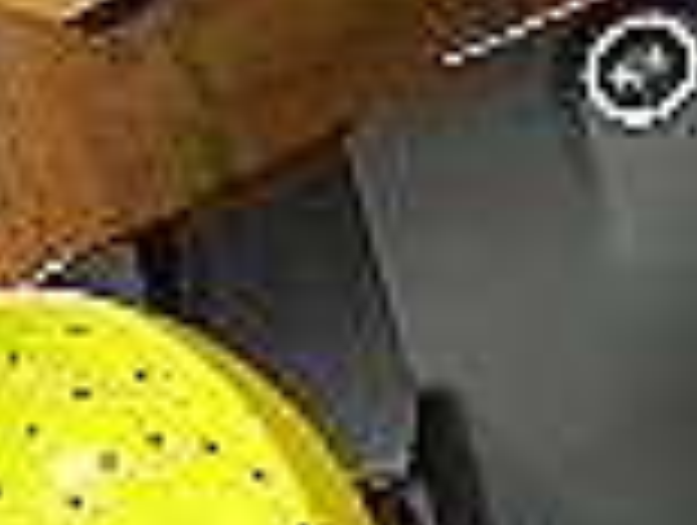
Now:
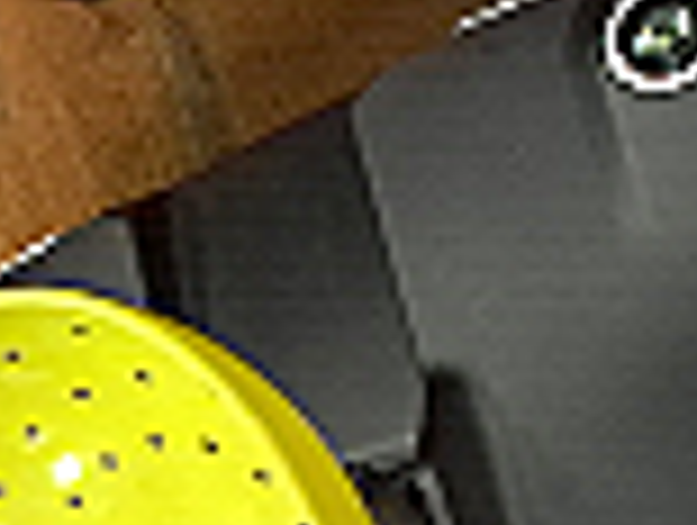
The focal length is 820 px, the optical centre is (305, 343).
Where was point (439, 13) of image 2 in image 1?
[434, 45]
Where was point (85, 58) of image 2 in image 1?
[96, 87]
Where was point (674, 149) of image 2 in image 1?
[653, 177]
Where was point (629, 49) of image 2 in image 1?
[608, 84]
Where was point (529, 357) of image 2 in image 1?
[517, 378]
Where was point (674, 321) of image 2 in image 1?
[655, 343]
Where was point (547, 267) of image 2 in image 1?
[533, 290]
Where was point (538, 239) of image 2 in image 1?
[525, 264]
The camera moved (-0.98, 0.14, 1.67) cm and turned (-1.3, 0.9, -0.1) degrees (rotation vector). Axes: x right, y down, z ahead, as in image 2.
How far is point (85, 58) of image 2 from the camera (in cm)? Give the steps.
Same point in image 1: (96, 87)
Lens distortion: small
Without the rotation = (96, 87) rotated by (1.3, -0.9, 0.1) degrees = (81, 65)
Disparity in y = 65 − 58 = 7 px, too small to triangulate
Depth ≈ 91.4 cm
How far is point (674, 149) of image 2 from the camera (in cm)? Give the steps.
Same point in image 1: (653, 177)
Lens distortion: small
Without the rotation = (653, 177) rotated by (1.3, -0.9, 0.1) degrees = (640, 159)
Disparity in x = 640 − 674 = -34 px
Pixels from centre = 640 − 305 = 335 px
Depth = (focal length × move right − pixels from centre × move ahead) ÷ disparity = (820 × (-0.98) − 335 × 1.67) ÷ (-34) = (-803.6 − 559.45) ÷ (-34) = -1363.05 ÷ (-34) = 40.1 cm
